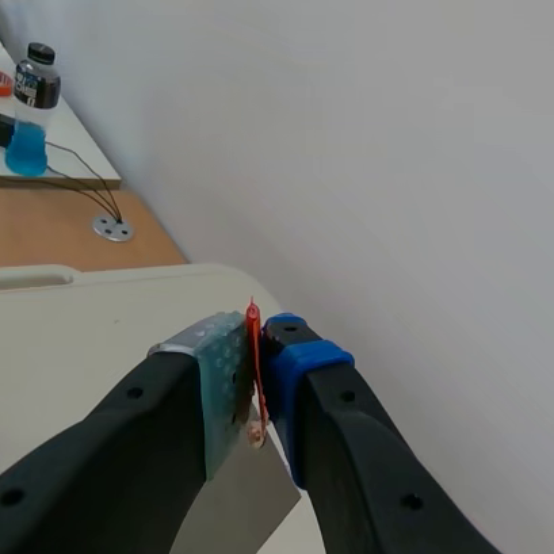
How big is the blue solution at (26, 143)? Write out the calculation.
True span ≈ 9.2 cm
Endpoints: (26, 122), (26, 175)
Span in the image = 175 - 122 = 53 px
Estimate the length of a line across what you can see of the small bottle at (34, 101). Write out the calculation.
True span ≈ 22.6 cm
Endpoints: (26, 175), (42, 43)
Span in the image = sqrt((42 - 26)^2 + (175 - 43)^2) = 133 px
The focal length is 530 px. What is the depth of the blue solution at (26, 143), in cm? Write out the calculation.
Depth = focal length * true span / span in the image = 530 * 9.2 / 53 = 92.0 cm
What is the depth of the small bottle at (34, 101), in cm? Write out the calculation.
Depth = focal length * true span / span in the image = 530 * 22.6 / 133 = 90.1 cm
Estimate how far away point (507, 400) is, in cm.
59.5
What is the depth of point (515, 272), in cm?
56.6
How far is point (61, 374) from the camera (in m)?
0.445
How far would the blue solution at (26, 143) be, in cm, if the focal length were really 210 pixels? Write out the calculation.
Depth = focal length * true span / span in the image = 210 * 9.2 / 53 = 36.5 cm
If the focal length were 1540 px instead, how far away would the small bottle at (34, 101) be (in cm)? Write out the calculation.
Depth = focal length * true span / span in the image = 1540 * 22.6 / 133 = 261.7 cm
